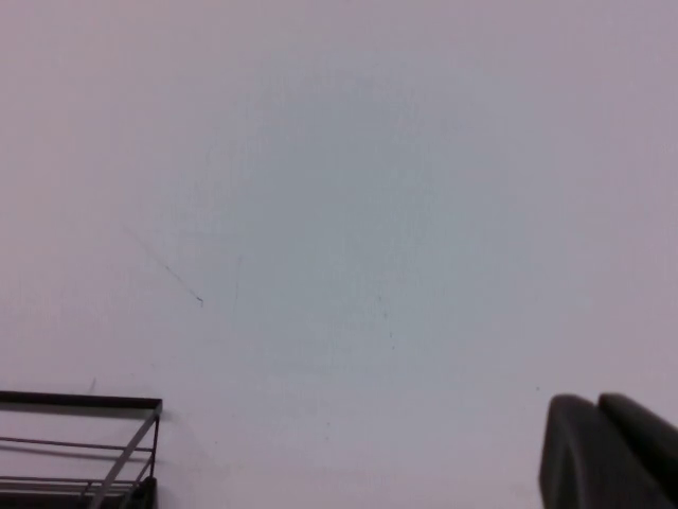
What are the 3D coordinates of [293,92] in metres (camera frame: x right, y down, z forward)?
(-0.044, -0.182, 0.665)

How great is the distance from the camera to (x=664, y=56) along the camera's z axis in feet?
2.227

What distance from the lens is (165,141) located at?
665 mm

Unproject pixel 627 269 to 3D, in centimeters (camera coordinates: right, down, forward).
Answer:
(31.5, 0.1, 70.2)

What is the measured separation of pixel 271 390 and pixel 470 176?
0.314 metres

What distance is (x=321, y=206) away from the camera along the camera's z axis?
679 millimetres

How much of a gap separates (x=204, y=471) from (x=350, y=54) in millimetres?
471

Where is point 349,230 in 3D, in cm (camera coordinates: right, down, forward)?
(1.3, -4.0, 68.3)

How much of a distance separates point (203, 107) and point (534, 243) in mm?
377

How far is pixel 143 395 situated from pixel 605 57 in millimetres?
604

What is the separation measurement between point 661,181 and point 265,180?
42.2 centimetres

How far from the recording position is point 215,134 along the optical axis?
2.187 ft

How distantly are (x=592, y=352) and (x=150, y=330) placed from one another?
0.480 metres

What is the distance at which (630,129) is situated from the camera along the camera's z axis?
26.97 inches

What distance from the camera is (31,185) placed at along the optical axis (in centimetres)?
66.4

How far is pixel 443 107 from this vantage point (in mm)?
673

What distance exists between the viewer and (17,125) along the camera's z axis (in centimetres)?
65.7

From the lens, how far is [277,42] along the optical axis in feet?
2.164
